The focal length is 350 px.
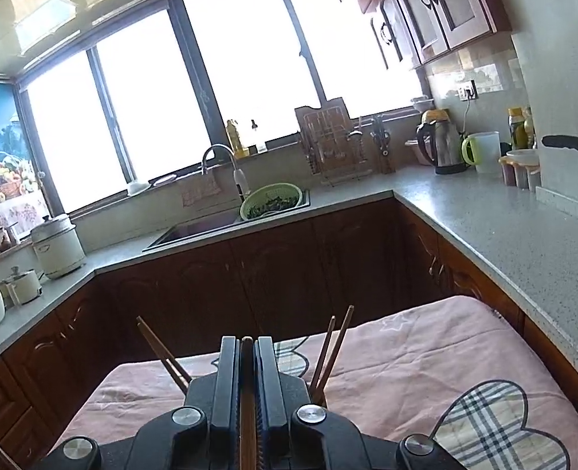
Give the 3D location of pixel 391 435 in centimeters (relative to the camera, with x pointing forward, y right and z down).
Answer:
(37.5, 13.5, 24.3)

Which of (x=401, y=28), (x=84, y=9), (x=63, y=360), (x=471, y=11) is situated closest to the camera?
(x=471, y=11)

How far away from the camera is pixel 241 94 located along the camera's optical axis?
6.570ft

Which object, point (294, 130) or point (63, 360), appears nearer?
point (63, 360)

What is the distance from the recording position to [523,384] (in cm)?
36.1

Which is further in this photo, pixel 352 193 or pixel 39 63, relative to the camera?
pixel 39 63

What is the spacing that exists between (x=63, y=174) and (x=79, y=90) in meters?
0.635

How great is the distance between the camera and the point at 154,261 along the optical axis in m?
1.507

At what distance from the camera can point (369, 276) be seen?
1.488 m

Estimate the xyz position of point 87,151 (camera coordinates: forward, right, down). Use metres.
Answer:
(2.114, -1.378, -0.608)

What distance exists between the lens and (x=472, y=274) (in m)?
0.736

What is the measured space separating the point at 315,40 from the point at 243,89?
539 mm

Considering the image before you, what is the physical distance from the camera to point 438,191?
45.43 inches

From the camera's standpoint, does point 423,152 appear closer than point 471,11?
No

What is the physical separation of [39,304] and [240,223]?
0.965 meters

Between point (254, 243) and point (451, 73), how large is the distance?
1350mm

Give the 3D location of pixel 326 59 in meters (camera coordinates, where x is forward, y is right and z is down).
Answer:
(1.928, 0.249, -1.050)

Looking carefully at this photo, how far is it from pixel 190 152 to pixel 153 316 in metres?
1.061

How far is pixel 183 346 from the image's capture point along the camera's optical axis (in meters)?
1.630

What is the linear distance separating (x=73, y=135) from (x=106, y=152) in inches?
12.61

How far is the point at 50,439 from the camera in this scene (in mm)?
939

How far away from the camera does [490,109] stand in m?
1.307

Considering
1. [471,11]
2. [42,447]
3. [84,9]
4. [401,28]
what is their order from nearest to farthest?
[471,11] → [42,447] → [401,28] → [84,9]
